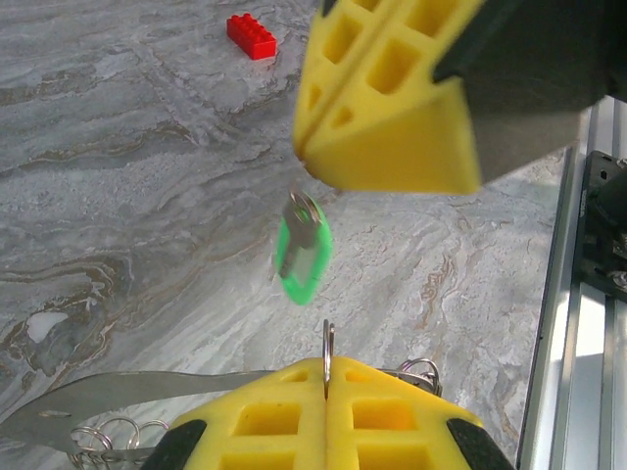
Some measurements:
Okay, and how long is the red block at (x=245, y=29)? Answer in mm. 68 mm end to end.
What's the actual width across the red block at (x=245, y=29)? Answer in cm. 3.5 cm, roughly.
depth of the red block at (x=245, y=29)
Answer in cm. Roughly 44.7 cm.
